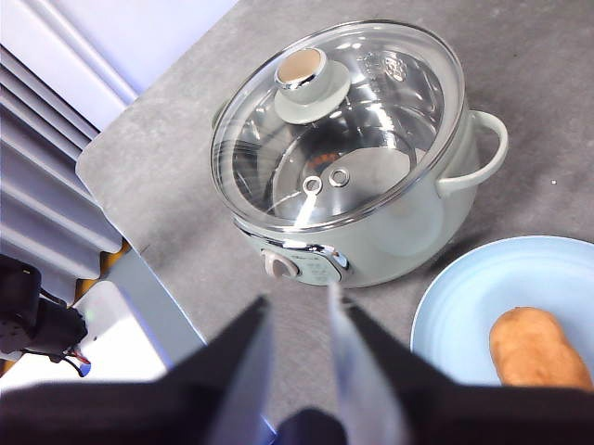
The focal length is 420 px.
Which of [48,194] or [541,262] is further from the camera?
[48,194]

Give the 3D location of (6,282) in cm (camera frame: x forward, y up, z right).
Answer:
(44.8, -6.5, -31.8)

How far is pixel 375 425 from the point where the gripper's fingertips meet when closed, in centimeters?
5.3

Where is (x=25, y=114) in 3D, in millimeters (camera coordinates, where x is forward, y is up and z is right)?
(1229, 313, -816)

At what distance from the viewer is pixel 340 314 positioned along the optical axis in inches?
4.66

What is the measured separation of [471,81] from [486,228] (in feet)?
0.662

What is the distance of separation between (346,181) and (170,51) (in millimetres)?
1278

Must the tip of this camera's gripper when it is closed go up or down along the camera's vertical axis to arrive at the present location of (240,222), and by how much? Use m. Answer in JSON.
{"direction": "up", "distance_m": 0.024}

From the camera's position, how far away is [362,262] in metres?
0.353

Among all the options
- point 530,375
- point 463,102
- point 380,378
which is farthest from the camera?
point 463,102

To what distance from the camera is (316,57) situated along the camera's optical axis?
0.330m

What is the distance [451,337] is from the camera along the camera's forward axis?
0.361 metres

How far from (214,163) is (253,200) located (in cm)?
5.1

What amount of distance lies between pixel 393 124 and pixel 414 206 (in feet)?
0.551

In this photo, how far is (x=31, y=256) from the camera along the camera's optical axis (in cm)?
136.3

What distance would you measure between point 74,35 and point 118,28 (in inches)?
4.94

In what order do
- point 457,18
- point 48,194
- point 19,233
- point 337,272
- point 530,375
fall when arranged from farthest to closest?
1. point 48,194
2. point 19,233
3. point 457,18
4. point 337,272
5. point 530,375

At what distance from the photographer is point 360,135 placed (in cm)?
48.6

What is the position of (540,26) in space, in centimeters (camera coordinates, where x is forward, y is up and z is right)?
(50.3, 23.4, 28.4)

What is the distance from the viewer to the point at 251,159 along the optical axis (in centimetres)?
44.1

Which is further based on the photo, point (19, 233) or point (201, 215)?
point (19, 233)

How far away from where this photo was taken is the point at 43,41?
3.752 ft

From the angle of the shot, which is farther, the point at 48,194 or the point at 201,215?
the point at 48,194

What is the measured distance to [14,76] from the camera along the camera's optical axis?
1.155 m

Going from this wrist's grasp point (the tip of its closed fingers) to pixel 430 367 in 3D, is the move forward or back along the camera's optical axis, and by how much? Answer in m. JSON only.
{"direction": "back", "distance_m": 0.049}

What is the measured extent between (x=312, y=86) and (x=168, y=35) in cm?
122.0

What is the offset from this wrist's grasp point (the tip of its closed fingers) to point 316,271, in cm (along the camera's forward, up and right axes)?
(22.5, -1.7, 1.1)
